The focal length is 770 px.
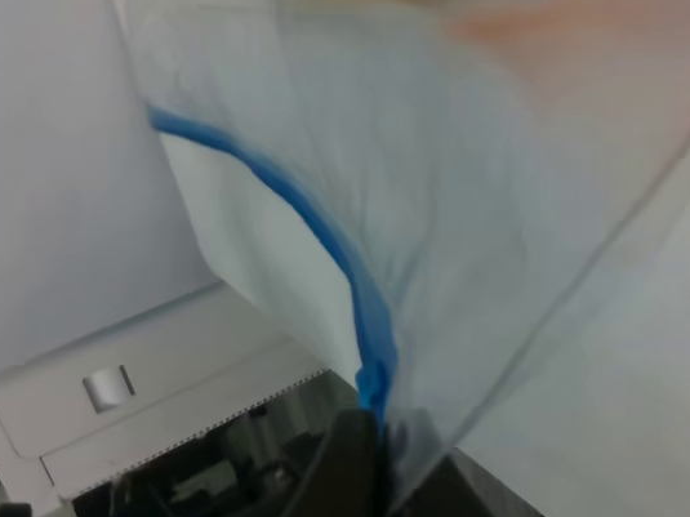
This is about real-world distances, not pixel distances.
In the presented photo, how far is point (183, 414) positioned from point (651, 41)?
123.6cm

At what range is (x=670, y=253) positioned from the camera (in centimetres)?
22.0

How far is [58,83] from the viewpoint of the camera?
2.364ft

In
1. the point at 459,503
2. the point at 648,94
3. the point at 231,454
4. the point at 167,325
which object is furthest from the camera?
the point at 231,454

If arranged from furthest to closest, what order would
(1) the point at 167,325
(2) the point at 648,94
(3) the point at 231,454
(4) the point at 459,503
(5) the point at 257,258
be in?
1. (3) the point at 231,454
2. (1) the point at 167,325
3. (5) the point at 257,258
4. (2) the point at 648,94
5. (4) the point at 459,503

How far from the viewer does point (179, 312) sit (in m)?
1.24

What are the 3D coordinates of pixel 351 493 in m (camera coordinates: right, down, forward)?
(0.001, 0.027, 0.091)

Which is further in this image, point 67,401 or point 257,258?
point 67,401

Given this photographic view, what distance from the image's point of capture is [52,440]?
126.3 centimetres

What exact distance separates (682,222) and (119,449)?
1250 millimetres

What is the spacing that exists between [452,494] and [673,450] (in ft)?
0.59

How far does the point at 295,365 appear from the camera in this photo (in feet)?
4.59

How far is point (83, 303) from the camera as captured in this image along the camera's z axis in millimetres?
837

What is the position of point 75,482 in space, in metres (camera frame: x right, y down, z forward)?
(-0.451, 0.376, 1.314)

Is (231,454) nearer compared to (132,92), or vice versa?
(132,92)

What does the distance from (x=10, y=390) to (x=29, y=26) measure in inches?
27.11

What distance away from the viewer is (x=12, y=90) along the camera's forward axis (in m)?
0.71

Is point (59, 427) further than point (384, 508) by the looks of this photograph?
Yes

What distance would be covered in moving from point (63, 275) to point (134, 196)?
0.363ft

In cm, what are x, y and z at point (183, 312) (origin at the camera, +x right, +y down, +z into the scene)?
(-25.7, 8.6, 124.1)

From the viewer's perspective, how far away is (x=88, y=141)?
0.76 meters

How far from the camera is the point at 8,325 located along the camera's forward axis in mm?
813
